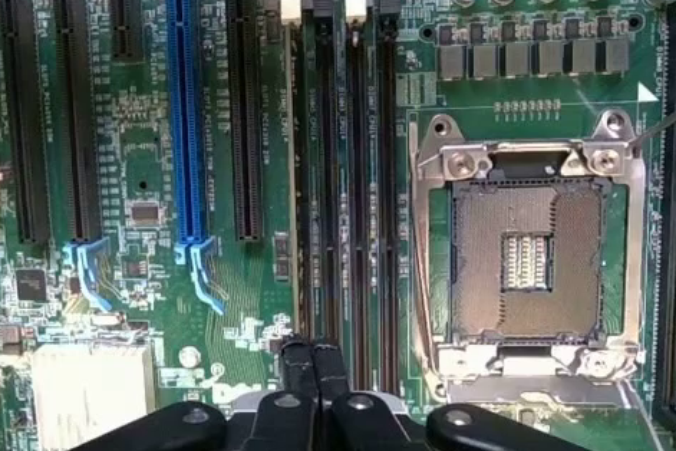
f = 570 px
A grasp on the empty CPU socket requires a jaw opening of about 4.9 cm.
